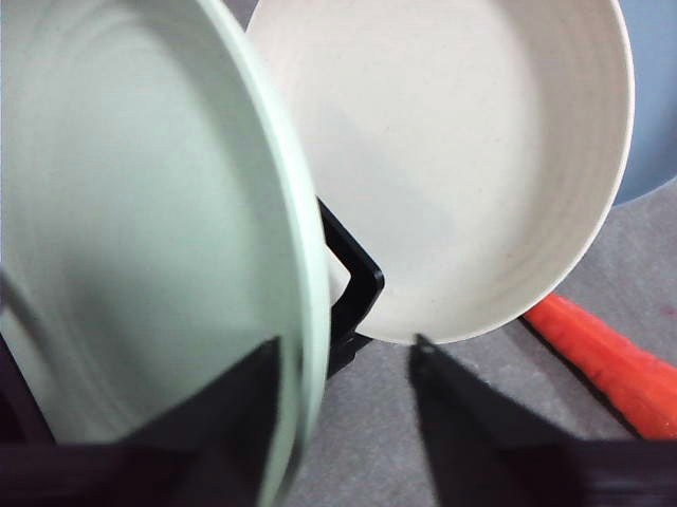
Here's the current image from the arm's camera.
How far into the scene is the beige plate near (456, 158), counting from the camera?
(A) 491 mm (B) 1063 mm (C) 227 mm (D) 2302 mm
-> (C) 227 mm
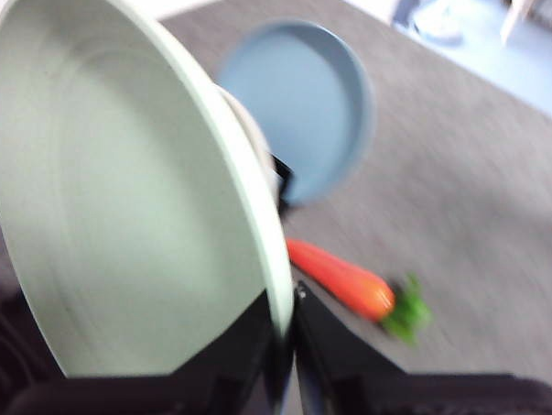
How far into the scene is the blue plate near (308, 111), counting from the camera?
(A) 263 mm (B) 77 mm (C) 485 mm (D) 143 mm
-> (C) 485 mm
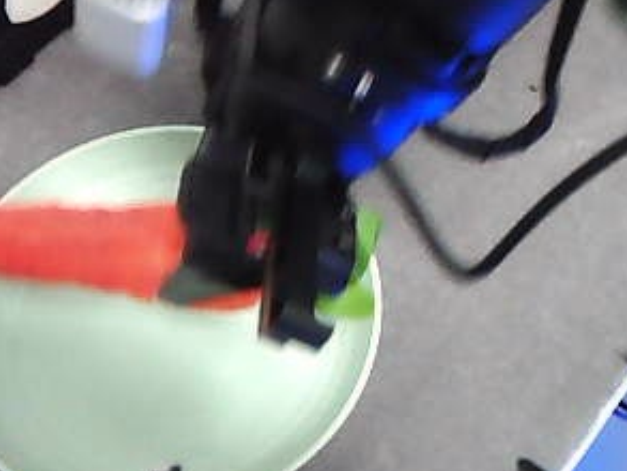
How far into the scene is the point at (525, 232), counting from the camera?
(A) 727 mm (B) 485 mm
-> (B) 485 mm
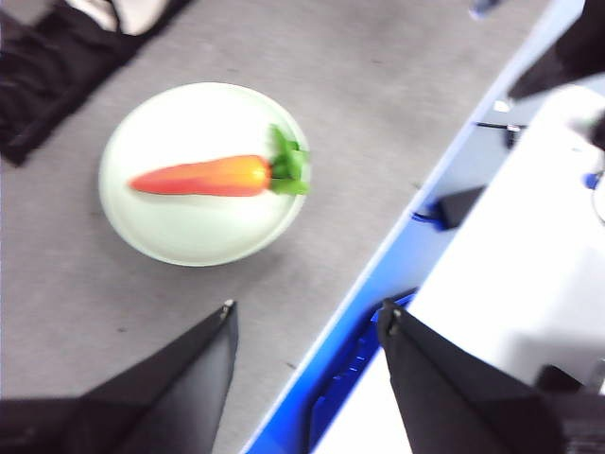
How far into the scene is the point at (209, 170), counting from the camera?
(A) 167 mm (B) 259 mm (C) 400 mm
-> (C) 400 mm
